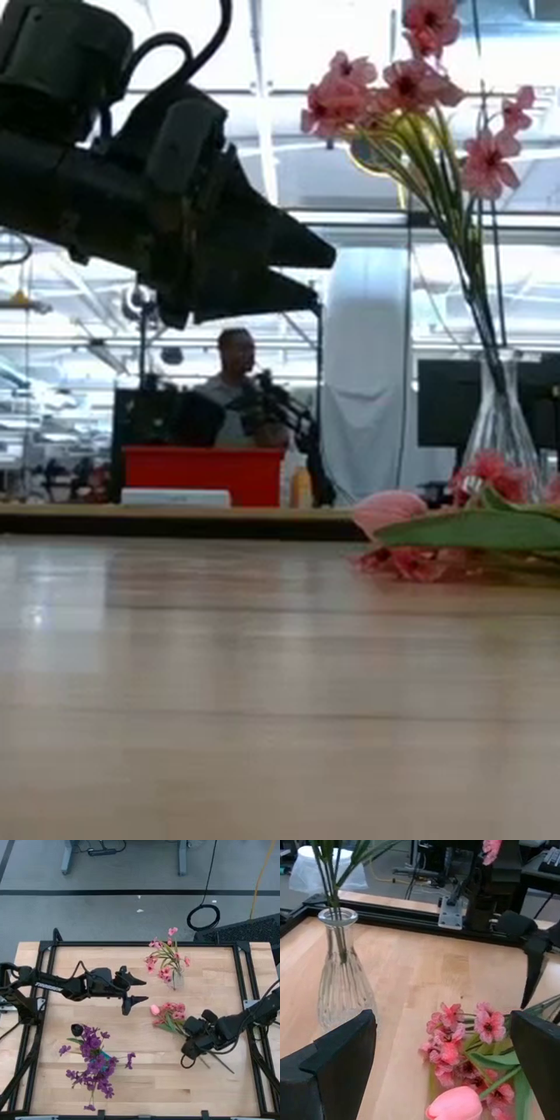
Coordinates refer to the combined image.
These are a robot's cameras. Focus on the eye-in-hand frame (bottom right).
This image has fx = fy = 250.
Measured sideways from the fingers, the position of the pink bud at (454,1104) is 1.8 centimetres right.
Only counting the approach direction, the pink bud at (454,1104) is forward of the fingertip plane by 6.7 centimetres.
